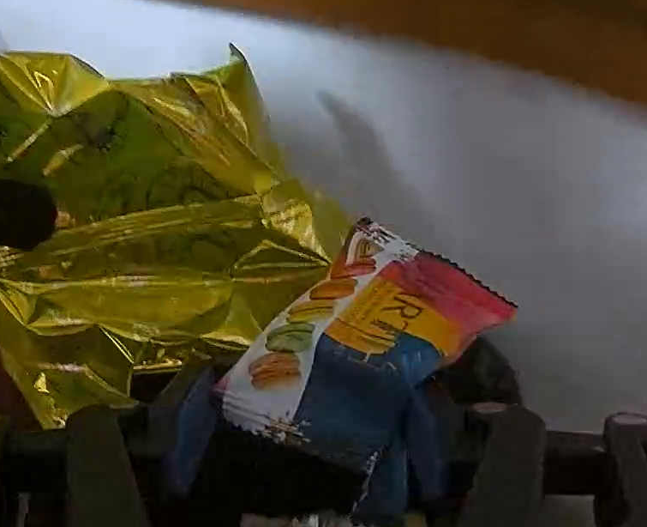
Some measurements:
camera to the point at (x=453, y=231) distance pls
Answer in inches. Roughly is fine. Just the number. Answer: 13
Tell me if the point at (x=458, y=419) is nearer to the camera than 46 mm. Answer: no
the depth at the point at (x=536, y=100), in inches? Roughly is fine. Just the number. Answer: 9
